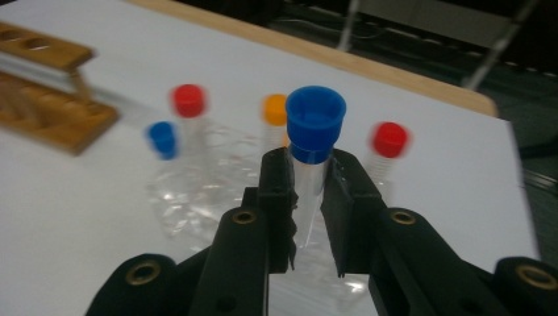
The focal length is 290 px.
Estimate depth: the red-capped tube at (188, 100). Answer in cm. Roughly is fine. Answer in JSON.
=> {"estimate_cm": 16}
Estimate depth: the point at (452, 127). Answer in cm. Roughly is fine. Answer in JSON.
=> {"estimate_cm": 37}
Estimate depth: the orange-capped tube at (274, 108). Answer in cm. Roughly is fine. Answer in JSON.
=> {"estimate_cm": 18}
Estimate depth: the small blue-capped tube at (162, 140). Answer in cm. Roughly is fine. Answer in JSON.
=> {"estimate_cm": 16}
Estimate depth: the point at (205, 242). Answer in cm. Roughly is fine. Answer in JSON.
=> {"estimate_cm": 24}
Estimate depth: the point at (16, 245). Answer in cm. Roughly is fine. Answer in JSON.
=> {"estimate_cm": 22}
